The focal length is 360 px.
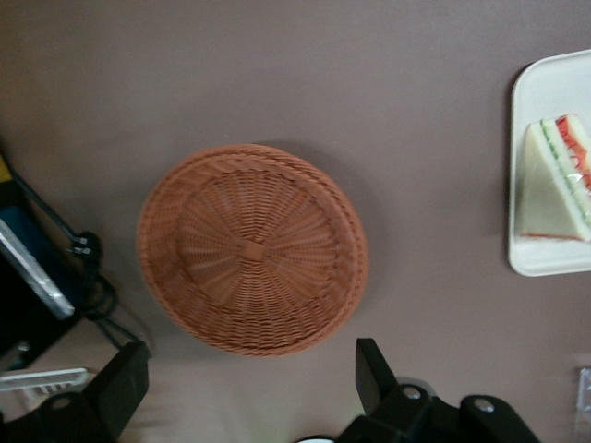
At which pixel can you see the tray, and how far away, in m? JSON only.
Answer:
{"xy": [524, 113], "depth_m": 0.406}

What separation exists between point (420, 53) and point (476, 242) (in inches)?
9.68

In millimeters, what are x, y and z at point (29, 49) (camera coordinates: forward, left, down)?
(433, 326, -215)

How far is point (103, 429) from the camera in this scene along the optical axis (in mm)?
83

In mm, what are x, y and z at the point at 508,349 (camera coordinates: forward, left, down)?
(523, -309, 181)

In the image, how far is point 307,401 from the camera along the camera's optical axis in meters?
0.596

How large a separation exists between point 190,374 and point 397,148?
1.593ft

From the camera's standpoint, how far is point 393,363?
551mm

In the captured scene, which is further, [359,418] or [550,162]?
[550,162]

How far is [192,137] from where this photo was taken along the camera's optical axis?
45.4cm

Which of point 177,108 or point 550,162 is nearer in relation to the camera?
point 550,162

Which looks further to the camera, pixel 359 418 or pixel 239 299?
pixel 239 299

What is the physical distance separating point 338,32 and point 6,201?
1.547 ft

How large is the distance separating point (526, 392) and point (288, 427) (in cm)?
38.8

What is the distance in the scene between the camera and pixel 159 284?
478 mm

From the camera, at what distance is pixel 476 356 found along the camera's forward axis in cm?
53.2

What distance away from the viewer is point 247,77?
1.384ft

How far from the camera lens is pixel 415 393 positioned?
0.341 feet
